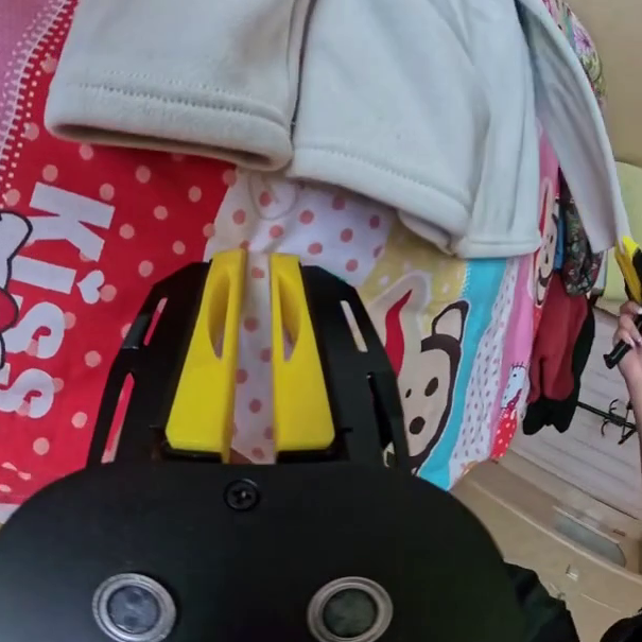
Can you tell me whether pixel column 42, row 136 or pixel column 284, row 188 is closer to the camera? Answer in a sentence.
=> It's pixel column 42, row 136.
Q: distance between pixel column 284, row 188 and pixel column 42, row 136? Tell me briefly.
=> Roughly 13.9 cm.
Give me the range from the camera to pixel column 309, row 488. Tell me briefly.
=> Somewhere near 5.5 cm.
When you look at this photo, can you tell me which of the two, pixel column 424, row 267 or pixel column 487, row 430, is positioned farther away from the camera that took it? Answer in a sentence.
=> It's pixel column 487, row 430.
